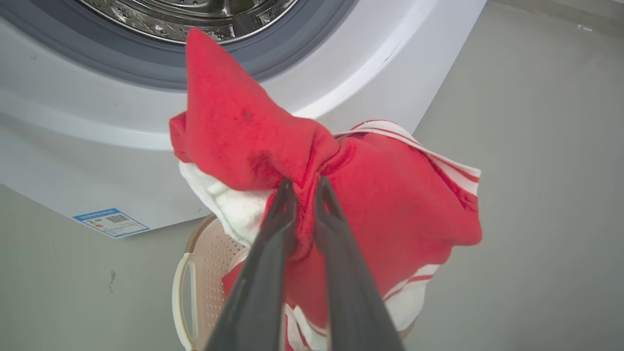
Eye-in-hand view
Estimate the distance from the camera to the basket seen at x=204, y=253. 36.6cm
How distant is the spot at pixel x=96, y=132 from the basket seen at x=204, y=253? 21.5cm
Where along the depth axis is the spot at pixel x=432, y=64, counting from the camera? 31.1cm
